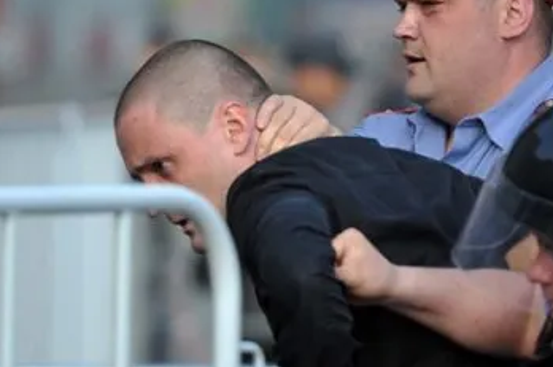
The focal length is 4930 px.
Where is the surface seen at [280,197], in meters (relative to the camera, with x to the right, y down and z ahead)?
(0.01, 0.02, 7.40)

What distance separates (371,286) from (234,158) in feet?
3.34

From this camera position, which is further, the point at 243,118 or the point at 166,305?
the point at 166,305

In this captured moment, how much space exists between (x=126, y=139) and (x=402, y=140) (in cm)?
91

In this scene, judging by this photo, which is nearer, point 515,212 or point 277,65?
point 515,212

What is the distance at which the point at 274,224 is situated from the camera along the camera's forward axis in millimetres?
7271

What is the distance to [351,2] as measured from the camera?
63.5 m

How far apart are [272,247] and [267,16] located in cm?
4952

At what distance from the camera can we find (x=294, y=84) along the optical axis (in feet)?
78.6

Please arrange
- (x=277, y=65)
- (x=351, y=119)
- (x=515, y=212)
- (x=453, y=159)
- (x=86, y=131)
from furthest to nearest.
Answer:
(x=277, y=65) > (x=351, y=119) > (x=86, y=131) > (x=453, y=159) > (x=515, y=212)

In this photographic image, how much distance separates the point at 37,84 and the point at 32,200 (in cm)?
3894

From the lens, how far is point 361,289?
7.26 meters

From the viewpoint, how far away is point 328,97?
75.7 feet

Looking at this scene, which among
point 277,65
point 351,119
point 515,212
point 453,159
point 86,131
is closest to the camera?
point 515,212

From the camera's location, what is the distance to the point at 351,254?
7233 mm

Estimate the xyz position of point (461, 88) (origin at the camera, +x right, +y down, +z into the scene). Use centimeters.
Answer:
(33, -17, 883)

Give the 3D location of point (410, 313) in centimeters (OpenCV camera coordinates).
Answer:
(20, 20, 747)

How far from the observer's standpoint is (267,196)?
7.45m

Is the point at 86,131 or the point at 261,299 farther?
the point at 86,131

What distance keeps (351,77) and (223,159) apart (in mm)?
18252

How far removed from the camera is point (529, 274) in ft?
23.9

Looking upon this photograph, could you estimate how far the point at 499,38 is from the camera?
29.0 ft

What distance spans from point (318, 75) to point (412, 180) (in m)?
15.4
